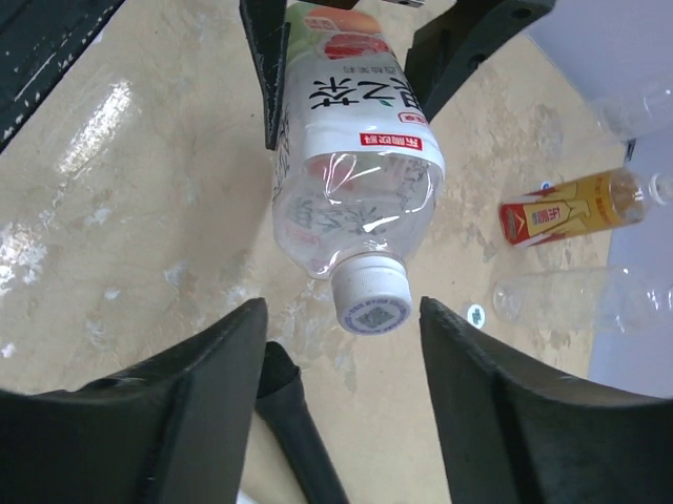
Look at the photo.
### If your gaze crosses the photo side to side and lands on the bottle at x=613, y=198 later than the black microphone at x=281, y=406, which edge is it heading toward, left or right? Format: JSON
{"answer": "right"}

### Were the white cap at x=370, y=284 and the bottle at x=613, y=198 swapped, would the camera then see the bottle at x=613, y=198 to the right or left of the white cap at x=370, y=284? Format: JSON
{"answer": "left"}

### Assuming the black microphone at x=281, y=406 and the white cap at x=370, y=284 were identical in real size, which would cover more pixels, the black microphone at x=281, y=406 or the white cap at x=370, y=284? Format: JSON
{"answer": "the white cap"}

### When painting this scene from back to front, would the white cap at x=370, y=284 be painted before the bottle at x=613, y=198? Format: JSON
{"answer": "no"}

